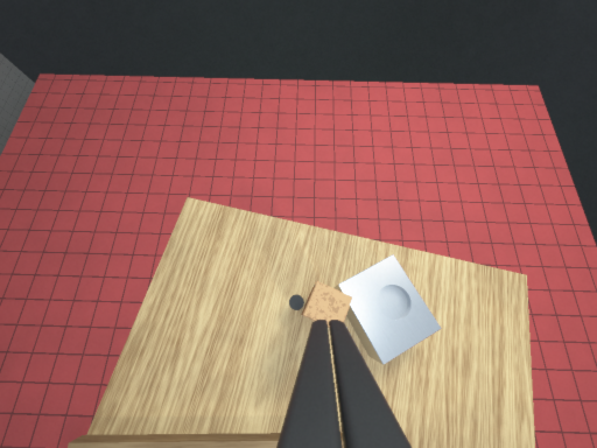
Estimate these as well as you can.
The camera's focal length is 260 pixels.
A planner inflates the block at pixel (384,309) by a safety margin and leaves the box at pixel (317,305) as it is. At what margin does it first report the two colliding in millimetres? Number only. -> 4
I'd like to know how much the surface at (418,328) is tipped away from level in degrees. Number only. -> 0
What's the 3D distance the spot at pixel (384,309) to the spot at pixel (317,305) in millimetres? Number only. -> 87
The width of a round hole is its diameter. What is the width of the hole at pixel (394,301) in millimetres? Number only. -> 30
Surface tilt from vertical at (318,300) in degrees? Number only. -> 90
